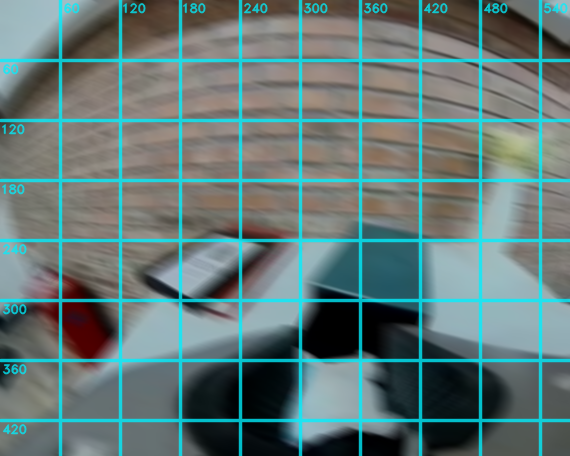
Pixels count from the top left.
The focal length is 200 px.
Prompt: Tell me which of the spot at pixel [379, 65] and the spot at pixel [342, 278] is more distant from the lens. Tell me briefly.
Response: The spot at pixel [379, 65] sits farther back.

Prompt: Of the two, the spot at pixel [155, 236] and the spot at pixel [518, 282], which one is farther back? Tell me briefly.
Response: It's the spot at pixel [155, 236].

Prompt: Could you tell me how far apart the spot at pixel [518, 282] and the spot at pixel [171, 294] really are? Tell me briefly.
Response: About 65.5 centimetres, straight-line.

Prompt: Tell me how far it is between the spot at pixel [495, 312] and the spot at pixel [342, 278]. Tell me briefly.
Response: ~28.2 centimetres

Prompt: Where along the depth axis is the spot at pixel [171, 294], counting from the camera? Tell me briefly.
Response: Maybe 28.9 centimetres.

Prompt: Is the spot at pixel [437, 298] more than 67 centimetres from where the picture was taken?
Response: no

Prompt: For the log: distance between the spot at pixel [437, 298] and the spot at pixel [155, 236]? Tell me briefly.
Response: Around 78.3 centimetres, point to point.

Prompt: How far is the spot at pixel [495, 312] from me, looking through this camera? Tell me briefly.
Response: Looks like 21.0 centimetres.

